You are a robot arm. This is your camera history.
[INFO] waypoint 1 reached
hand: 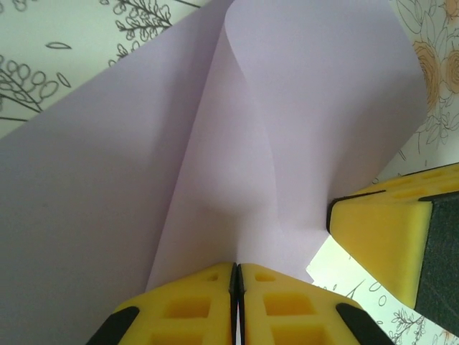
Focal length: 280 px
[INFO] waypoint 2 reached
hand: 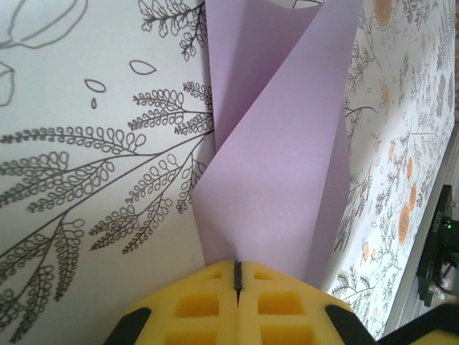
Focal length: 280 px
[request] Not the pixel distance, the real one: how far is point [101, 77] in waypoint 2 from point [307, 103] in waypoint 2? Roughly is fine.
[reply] My estimate is 7 centimetres.
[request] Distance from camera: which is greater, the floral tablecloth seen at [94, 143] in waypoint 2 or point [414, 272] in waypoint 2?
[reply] The farther one is point [414, 272] in waypoint 2.
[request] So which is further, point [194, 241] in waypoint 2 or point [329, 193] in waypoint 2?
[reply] That's point [329, 193] in waypoint 2.
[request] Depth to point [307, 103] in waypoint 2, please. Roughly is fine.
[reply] About 10 centimetres.
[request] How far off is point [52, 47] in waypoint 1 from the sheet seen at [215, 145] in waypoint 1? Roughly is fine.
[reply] Close to 5 centimetres.
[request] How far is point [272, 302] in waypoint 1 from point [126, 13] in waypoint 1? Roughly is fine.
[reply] It comes to 9 centimetres.
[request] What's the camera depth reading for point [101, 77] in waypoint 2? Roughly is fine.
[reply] It's about 6 centimetres away.
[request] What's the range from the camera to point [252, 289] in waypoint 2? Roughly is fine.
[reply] I'd say 7 centimetres.
